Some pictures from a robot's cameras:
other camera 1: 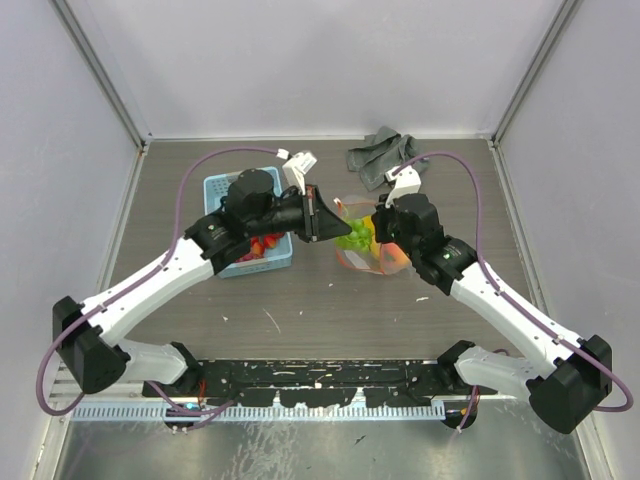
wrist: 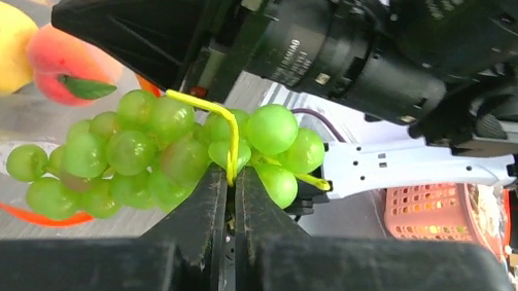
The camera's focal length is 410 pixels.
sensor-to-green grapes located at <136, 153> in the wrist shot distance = 162 mm.
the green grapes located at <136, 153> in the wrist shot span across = 22 mm.
